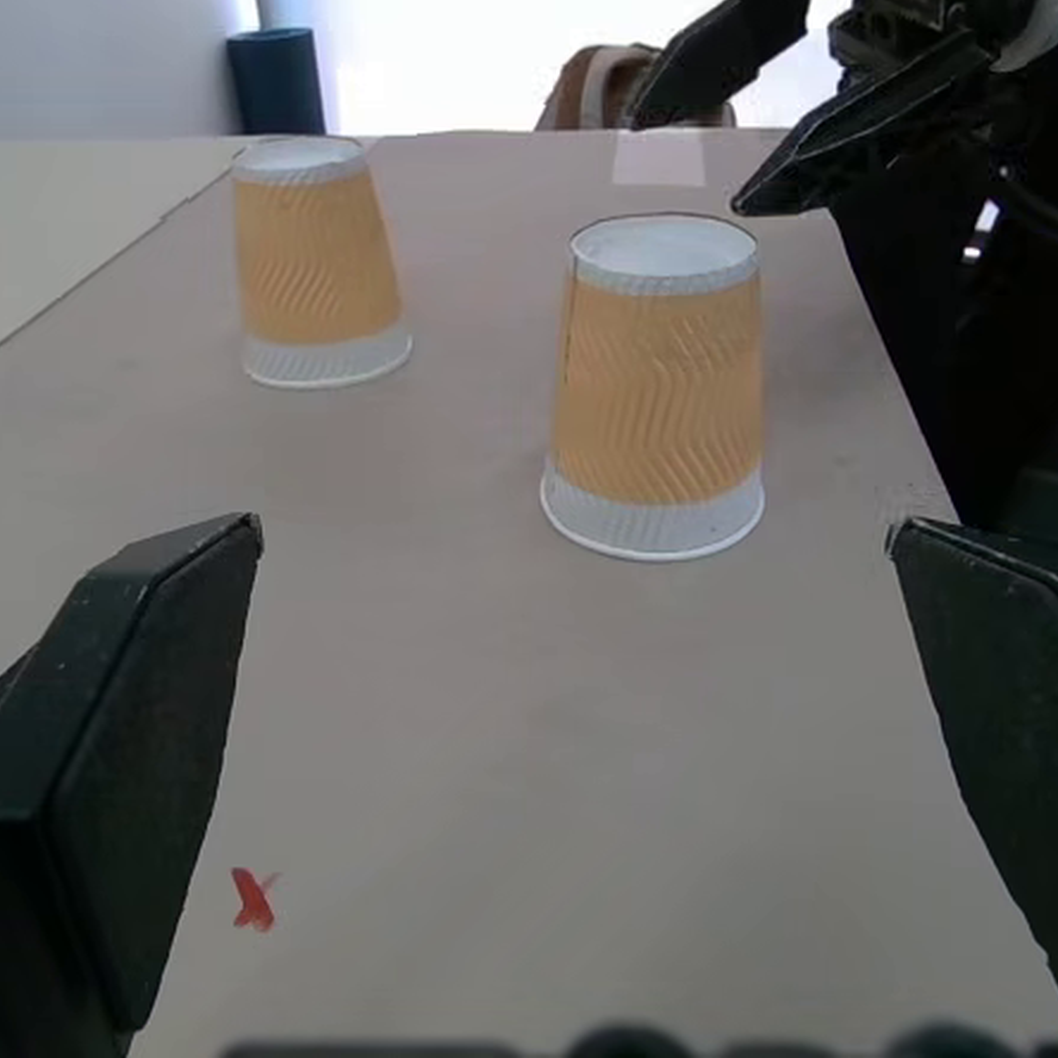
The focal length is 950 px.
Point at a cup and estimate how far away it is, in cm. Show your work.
Location: (654, 468)
Edge pixels: (652, 215), (652, 561)
Span in the image = 561 - 215 = 346 px
Actual span ≈ 10.1 cm
Distance = focal length * actual span / span in the image = 950 * 10.1 / 346 = 27.7 cm
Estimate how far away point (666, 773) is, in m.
0.212
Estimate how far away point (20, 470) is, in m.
0.337
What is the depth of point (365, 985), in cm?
17.5
